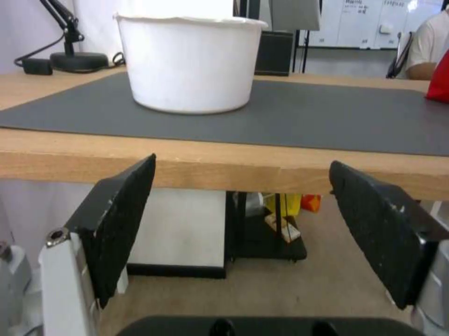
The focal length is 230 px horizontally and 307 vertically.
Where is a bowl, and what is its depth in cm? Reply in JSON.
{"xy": [189, 62], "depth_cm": 28.6}
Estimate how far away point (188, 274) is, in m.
1.14
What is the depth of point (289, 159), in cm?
22.9
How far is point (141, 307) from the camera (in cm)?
101.8
